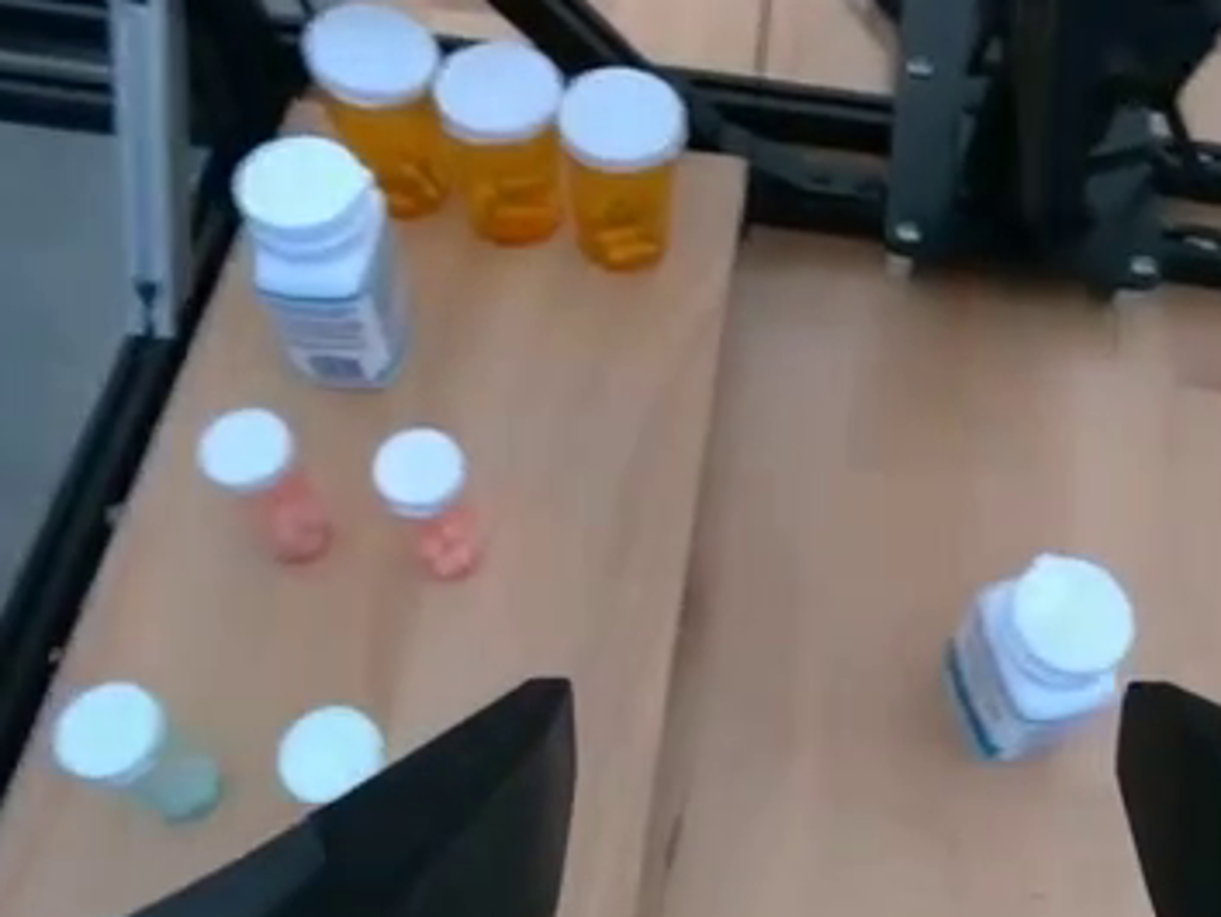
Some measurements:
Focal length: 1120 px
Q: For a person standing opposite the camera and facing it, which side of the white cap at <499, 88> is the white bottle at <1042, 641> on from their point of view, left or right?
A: left
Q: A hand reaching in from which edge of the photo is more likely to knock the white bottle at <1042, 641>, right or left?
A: right
